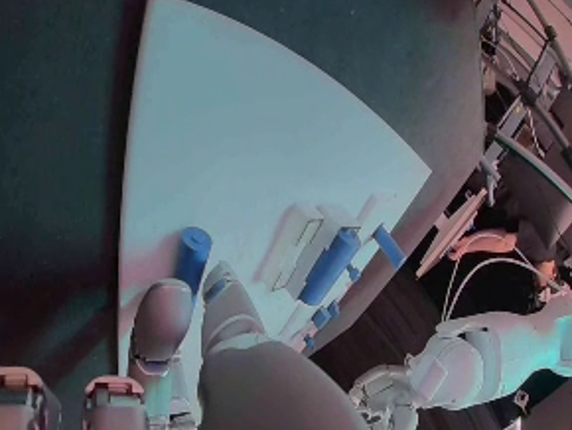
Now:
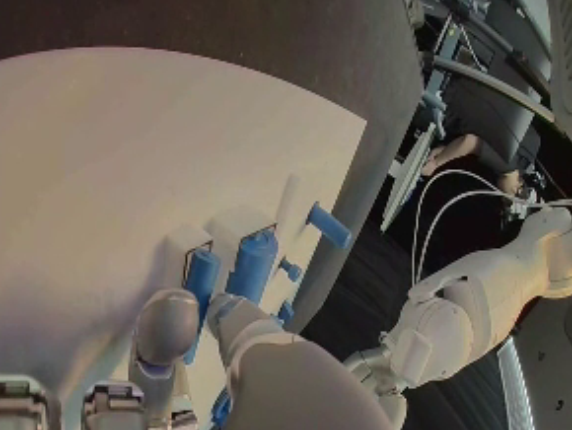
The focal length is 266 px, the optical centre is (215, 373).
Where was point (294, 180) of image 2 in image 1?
[374, 200]
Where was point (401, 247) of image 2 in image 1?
[430, 299]
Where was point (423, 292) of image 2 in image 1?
[448, 330]
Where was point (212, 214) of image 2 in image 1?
[322, 201]
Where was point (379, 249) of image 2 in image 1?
[410, 294]
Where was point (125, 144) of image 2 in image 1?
[303, 130]
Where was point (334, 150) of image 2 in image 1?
[403, 187]
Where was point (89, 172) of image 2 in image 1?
[282, 136]
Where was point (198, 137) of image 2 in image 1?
[336, 144]
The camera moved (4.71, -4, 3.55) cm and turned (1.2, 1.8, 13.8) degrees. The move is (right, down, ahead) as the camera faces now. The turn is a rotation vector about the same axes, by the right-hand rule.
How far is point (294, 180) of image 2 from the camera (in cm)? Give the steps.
In image 1: (374, 200)
Lens distortion: too large to triangulate
Depth ~ 16.9 cm
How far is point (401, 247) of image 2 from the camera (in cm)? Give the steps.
In image 1: (430, 299)
Lens distortion: too large to triangulate
Depth ~ 186.2 cm
